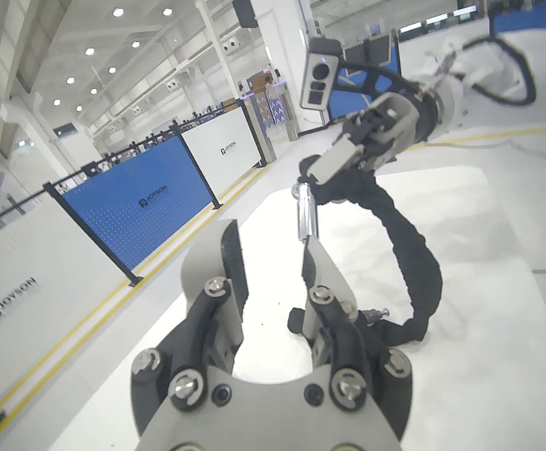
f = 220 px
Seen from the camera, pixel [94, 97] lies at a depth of 4.7 m.
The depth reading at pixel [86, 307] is 1.8 m.
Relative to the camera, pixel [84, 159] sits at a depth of 4.5 m.
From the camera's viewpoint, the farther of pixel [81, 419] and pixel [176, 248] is pixel [176, 248].
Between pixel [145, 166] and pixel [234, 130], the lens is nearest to pixel [145, 166].
